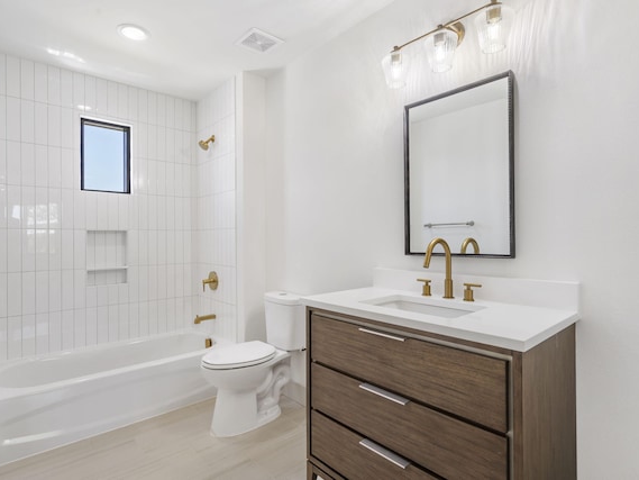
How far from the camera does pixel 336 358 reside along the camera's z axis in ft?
4.74

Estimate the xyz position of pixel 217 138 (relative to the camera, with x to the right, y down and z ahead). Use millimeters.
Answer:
(-870, -858, 3058)

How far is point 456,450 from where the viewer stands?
3.50 ft

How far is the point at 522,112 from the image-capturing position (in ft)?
4.74

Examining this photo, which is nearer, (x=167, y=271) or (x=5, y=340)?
(x=5, y=340)

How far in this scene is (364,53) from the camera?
2.08 meters

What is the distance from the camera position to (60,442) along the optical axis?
203 centimetres

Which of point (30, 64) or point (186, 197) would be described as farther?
point (186, 197)

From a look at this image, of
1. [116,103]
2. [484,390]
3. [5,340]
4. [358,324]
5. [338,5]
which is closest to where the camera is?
[484,390]

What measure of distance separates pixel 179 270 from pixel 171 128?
4.21 ft

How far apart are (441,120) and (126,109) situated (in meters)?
2.57

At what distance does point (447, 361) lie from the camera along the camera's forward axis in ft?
3.56

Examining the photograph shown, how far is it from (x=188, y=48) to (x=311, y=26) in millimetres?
860

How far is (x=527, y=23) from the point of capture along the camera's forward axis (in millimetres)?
1427

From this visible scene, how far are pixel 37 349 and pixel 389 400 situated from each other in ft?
8.70

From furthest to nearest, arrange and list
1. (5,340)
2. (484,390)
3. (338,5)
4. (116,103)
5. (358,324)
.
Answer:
(116,103) → (5,340) → (338,5) → (358,324) → (484,390)

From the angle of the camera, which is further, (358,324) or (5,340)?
(5,340)

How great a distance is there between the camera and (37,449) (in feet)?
6.42

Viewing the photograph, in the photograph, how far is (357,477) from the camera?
4.46 ft

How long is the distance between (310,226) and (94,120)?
197 cm

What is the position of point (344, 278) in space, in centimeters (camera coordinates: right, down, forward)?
(15, 23, 222)

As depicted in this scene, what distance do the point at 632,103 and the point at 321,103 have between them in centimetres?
160

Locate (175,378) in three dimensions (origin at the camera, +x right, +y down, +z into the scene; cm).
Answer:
(-100, 96, 249)
